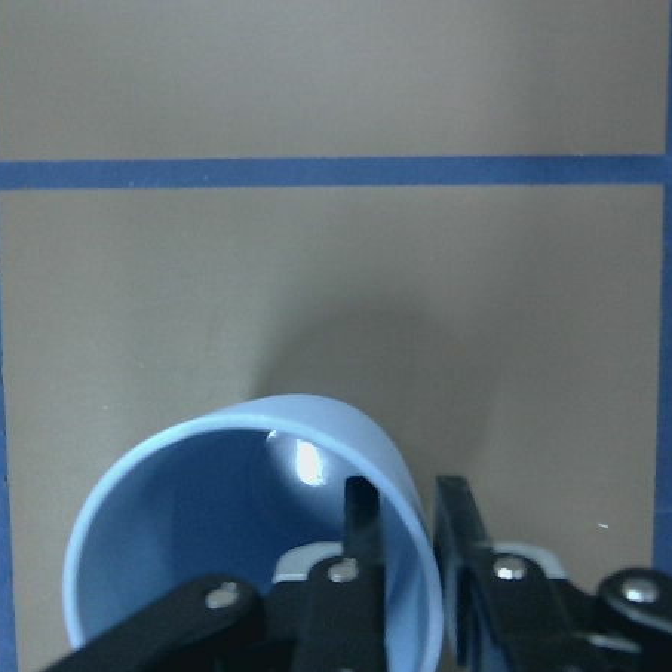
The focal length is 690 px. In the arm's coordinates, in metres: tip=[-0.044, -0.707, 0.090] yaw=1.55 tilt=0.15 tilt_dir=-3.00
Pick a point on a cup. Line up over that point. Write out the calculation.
Cup: pixel (236, 485)
Spot straight below the gripper: (409, 522)
Offset right in the image: about -0.054 m
Offset up in the image: about -0.007 m (measured in the arm's xy plane; from this camera angle, the point appears above the landing spot)
Image right, in the arm's axes = (cos(yaw), sin(yaw)) = (cos(1.55), sin(1.55)) = (0.021, 1.000)
Image up, in the arm's axes = (-sin(yaw), cos(yaw)) = (-1.000, 0.021)
Move = offset right * image right + offset up * image up = -0.054 * (0.021, 1.000) + (-0.007) * (-1.000, 0.021) = (0.006, -0.054) m
New position = tip + move = (-0.044, -0.707) + (0.006, -0.054) = (-0.038, -0.761) m
Distance to move = sqrt(0.006^2 + (-0.054)^2) = 0.054 m
Lined up before the move (within 0.02 m)? 0.054 >= 0.02, so no
